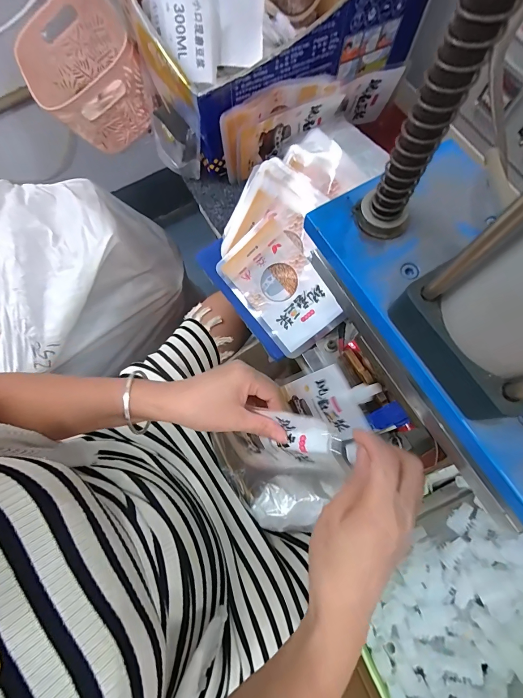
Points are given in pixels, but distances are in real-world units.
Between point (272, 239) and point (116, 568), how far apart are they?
1.216 ft

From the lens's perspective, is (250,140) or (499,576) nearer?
(499,576)

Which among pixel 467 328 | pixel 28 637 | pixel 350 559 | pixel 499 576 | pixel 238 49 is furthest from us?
pixel 238 49

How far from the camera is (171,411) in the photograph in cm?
28.7

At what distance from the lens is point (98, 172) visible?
1.057 meters

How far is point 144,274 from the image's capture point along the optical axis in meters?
0.621

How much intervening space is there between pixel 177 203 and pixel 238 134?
92.1 centimetres

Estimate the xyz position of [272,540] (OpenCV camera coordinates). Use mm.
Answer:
(17, 289, 471)

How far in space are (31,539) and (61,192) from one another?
567 mm

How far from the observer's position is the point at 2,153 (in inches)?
31.76

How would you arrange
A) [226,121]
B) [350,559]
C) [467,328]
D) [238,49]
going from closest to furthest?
[467,328] < [350,559] < [226,121] < [238,49]

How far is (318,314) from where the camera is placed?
401mm

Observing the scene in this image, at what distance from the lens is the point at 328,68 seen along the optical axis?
0.432 meters

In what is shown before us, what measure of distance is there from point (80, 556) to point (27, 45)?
0.779 meters

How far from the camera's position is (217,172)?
1.590ft

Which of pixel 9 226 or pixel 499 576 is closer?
pixel 499 576

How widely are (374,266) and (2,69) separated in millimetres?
956

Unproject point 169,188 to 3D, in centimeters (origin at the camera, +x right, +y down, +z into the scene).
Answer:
(-33.3, -58.0, 112.8)

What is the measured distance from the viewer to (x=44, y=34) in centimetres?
52.6

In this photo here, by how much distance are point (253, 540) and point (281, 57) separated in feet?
2.083

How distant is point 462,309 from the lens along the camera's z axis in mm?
142

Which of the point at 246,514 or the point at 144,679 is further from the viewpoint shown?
the point at 246,514

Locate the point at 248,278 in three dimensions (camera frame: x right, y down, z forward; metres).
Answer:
(-0.018, -0.095, 0.424)
